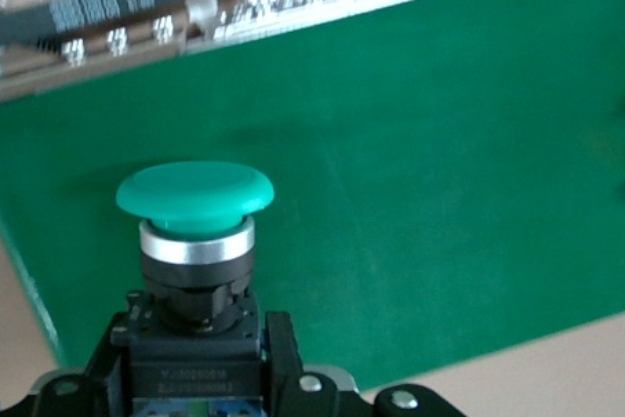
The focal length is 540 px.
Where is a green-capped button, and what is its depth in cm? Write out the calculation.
Location: (199, 199)
Opposite edges: (116, 200), (271, 200)
Size in the image = 271 - 116 = 155 px
True size ≈ 3.8 cm
Distance = focal length × true size / size in the image = 540 × 3.8 / 155 = 13.2 cm
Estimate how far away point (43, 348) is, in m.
0.267
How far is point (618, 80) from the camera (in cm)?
18.9
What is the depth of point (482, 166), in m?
0.190
